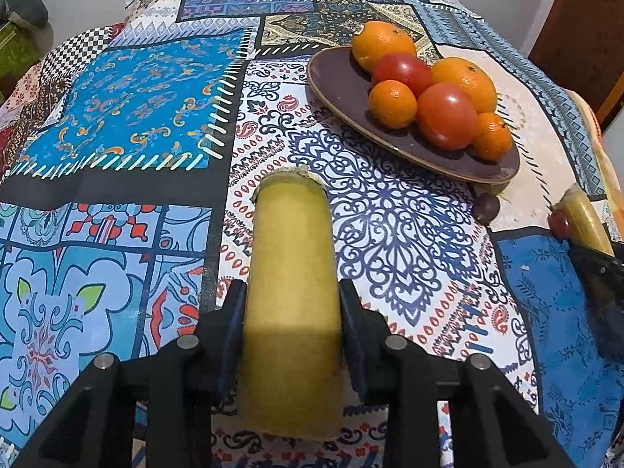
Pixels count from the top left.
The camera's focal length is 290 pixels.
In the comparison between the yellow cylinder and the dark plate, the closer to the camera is the yellow cylinder.
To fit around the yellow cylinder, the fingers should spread 0.034 metres.
